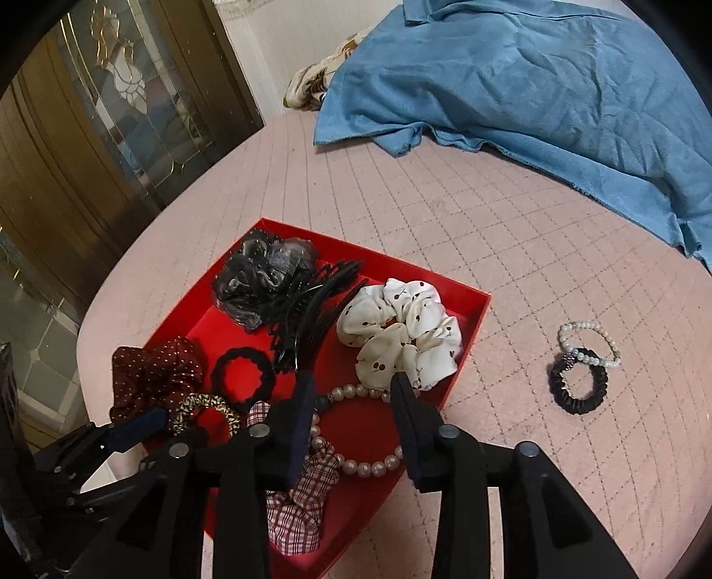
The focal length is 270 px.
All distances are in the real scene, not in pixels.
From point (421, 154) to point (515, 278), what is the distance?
259mm

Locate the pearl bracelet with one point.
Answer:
(361, 468)

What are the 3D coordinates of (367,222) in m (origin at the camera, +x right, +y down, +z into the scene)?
(0.017, -0.093, 0.288)

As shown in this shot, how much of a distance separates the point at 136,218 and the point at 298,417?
0.978 meters

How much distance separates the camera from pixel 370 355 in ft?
0.561

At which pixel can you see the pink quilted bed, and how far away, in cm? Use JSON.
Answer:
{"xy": [490, 232], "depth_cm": 24.9}

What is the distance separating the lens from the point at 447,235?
0.844ft

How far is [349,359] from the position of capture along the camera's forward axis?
200 mm

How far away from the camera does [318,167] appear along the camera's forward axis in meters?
0.391

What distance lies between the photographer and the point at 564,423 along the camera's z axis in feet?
0.454

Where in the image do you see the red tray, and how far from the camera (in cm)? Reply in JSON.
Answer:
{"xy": [467, 312], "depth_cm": 19.3}

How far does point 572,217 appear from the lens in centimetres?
23.8

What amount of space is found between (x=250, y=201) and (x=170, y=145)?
0.685 meters

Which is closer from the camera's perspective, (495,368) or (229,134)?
(495,368)

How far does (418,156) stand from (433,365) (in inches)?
13.55

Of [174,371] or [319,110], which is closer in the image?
[174,371]

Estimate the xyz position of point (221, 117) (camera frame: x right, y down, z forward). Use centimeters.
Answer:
(-49.6, -72.5, 76.9)

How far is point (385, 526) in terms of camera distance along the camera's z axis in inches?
5.14

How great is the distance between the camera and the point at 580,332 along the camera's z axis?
17.0 cm

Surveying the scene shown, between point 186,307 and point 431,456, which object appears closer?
point 431,456
